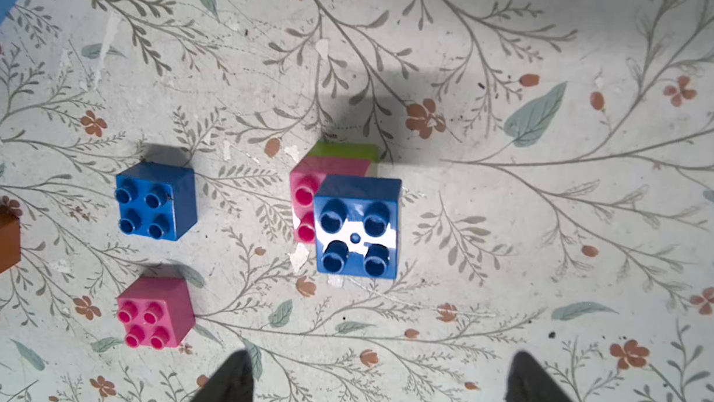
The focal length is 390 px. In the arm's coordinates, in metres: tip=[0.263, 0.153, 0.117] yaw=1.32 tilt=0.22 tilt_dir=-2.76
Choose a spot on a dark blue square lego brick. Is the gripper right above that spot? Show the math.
Dark blue square lego brick: pixel (356, 213)
Going straight down, the gripper lands at: (416, 190)
Gap right in the image ≈ -0.019 m
Gap up in the image ≈ 0.014 m (as if seen from straight overhead; perspective puts the point's pixel below the landing spot)
Image right, in the arm's axes = (cos(yaw), sin(yaw)) = (cos(1.32), sin(1.32)) = (0.248, 0.969)
Image up, in the arm's axes = (-sin(yaw), cos(yaw)) = (-0.969, 0.248)
Move = gap right × image right + gap up × image up = -0.019 × (0.248, 0.969) + 0.014 × (-0.969, 0.248) = (-0.018, -0.015) m
Goal = tip + move = (0.263, 0.153) + (-0.018, -0.015) = (0.245, 0.138) m
Length of the move = √((-0.018)² + (-0.015)²) = 0.023 m
Lined up (within 0.02 m)? 0.023 ≥ 0.02, so no
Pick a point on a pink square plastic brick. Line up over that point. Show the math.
Pink square plastic brick: pixel (154, 303)
Going straight down, the gripper lands at: (416, 190)
Gap right in the image ≈ -0.146 m
Gap up in the image ≈ -0.066 m
Image right, in the arm's axes = (cos(yaw), sin(yaw)) = (cos(1.32), sin(1.32)) = (0.248, 0.969)
Image up, in the arm's axes = (-sin(yaw), cos(yaw)) = (-0.969, 0.248)
Move = gap right × image right + gap up × image up = -0.146 × (0.248, 0.969) + (-0.066) × (-0.969, 0.248) = (0.028, -0.158) m
Goal = tip + move = (0.263, 0.153) + (0.028, -0.158) = (0.291, -0.005) m
Length of the move = √(0.028² + (-0.158)²) = 0.160 m
Lined up before moving (within 0.02 m)? 0.160 ≥ 0.02, so no
